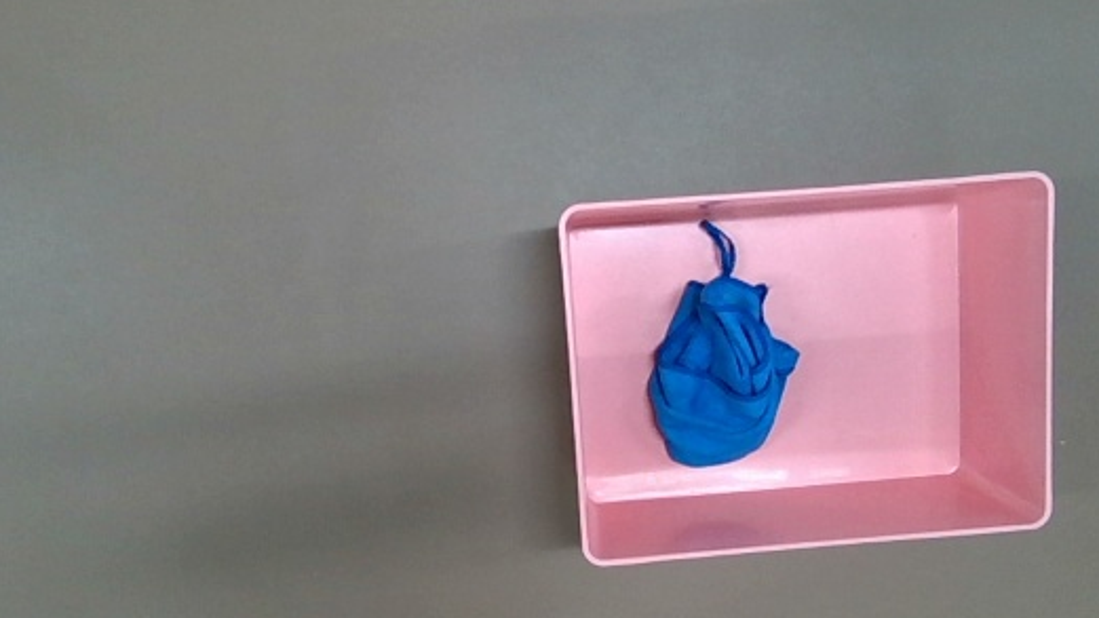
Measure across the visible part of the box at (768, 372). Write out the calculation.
True size ~ 33.0 cm
Edges: (572, 386), (1052, 352)
Apparent size = sqrt((1052 - 572)**2 + (386 - 352)**2) = 481 px
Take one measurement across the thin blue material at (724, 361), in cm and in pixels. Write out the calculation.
True size ~ 14.6 cm
Edges: (687, 465), (752, 285)
Apparent size = sqrt((752 - 687)**2 + (465 - 285)**2) = 191 px
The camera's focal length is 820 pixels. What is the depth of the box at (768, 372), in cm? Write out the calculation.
Depth = focal length * true size / apparent size = 820 * 33.0 / 481 = 56.3 cm
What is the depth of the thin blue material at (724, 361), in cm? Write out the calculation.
Depth = focal length * true size / apparent size = 820 * 14.6 / 191 = 62.7 cm
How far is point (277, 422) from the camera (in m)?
0.63
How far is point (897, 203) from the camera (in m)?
0.61
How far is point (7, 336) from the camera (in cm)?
61.5
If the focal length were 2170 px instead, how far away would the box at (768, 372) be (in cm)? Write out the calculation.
Depth = focal length * true size / apparent size = 2170 * 33.0 / 481 = 148.9 cm
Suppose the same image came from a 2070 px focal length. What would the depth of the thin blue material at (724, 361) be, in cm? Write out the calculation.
Depth = focal length * true size / apparent size = 2070 * 14.6 / 191 = 158.2 cm
